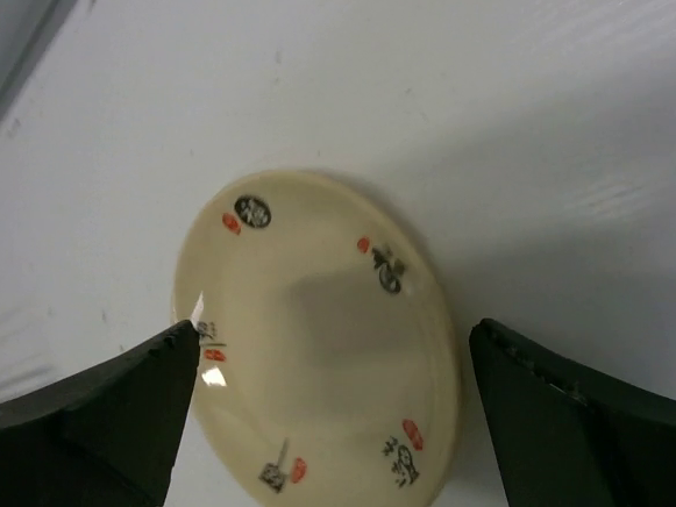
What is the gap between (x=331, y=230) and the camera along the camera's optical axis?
17.6cm

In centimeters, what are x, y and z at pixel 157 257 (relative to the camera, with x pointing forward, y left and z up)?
(26.0, 10.2, -0.2)

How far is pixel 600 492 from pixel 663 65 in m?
0.10

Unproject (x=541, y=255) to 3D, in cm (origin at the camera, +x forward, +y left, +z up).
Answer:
(13.6, -6.1, -0.1)

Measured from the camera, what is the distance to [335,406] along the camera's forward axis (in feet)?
0.62

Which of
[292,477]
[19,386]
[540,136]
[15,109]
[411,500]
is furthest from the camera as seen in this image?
[19,386]

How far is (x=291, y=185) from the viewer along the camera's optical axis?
0.18 meters

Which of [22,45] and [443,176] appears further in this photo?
[22,45]

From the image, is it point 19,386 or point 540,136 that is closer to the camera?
point 540,136

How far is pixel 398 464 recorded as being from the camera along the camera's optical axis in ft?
0.55

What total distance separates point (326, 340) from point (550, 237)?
9.4 centimetres

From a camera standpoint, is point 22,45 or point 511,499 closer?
point 511,499

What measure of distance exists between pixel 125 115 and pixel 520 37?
0.22 meters

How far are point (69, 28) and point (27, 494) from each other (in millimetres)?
310

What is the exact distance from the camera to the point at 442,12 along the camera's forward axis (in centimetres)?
14.5

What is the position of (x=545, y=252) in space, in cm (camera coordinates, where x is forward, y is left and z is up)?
(13.6, -6.2, 0.0)

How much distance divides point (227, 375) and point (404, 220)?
0.395 feet

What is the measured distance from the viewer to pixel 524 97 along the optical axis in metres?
0.13

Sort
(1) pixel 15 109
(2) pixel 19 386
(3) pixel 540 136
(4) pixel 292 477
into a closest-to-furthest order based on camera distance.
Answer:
(3) pixel 540 136, (4) pixel 292 477, (1) pixel 15 109, (2) pixel 19 386

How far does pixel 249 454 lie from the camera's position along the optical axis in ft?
0.71

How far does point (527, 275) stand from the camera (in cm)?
14.0

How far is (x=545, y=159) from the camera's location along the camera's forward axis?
0.13 m

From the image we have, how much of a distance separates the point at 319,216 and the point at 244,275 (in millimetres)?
53
